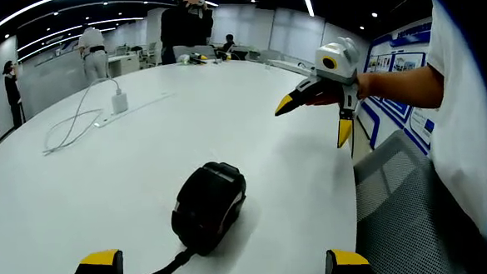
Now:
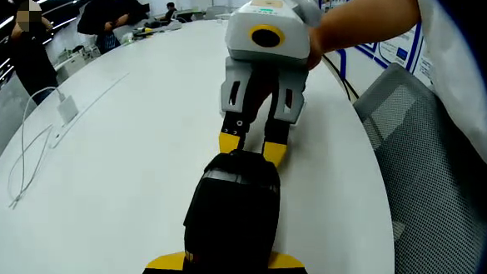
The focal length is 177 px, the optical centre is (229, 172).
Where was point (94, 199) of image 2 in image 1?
[125, 172]
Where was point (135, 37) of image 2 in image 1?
[190, 61]
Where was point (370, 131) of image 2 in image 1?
[364, 189]
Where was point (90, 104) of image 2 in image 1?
[140, 106]
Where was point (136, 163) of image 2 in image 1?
[164, 160]
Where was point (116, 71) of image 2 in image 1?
[168, 86]
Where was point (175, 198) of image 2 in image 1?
hidden
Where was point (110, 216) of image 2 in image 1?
[133, 187]
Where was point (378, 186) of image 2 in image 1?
[349, 231]
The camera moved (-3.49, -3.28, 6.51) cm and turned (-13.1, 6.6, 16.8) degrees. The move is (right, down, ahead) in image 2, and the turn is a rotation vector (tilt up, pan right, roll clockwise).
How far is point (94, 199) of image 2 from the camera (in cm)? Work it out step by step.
In image 1: (125, 172)
Lens distortion: too large to triangulate
Depth by eye ~ 16.2 cm
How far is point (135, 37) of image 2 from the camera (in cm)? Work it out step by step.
In image 1: (190, 61)
Lens distortion: too large to triangulate
Depth by eye ~ 75.2 cm
